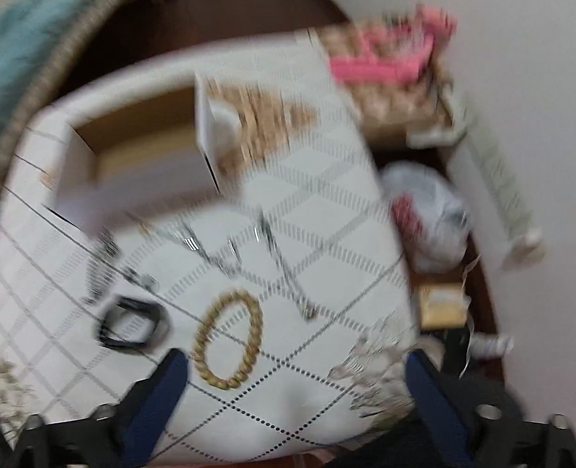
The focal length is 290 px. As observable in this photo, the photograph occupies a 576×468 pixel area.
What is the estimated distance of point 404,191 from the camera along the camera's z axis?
0.660 meters

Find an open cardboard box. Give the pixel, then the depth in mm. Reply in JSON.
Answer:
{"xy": [140, 152], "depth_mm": 319}

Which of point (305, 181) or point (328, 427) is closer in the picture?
point (328, 427)

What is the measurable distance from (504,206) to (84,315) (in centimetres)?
79.3

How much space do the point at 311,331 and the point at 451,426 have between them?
190mm

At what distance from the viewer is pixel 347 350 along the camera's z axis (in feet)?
0.776

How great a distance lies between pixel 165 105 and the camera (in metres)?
0.291

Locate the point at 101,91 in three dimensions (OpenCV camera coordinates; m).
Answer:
(-0.327, -0.264, 0.384)

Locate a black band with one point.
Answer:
(133, 322)

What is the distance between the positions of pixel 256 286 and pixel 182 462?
190 mm

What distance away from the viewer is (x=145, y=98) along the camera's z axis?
0.891 ft

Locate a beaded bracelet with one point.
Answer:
[228, 338]

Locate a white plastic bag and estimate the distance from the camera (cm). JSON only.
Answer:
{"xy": [429, 217], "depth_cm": 57.8}

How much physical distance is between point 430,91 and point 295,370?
794 mm

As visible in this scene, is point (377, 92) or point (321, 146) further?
point (377, 92)

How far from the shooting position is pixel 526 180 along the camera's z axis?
446 mm

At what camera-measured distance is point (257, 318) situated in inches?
9.75

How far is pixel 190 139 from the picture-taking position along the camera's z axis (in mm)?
321

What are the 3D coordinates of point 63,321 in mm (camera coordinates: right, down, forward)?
(-257, 87, 241)

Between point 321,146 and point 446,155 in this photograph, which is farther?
point 446,155

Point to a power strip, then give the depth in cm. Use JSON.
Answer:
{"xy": [498, 189], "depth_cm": 54.2}

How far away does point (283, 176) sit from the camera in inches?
11.98

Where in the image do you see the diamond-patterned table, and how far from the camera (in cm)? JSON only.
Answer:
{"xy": [321, 245], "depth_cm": 27.4}
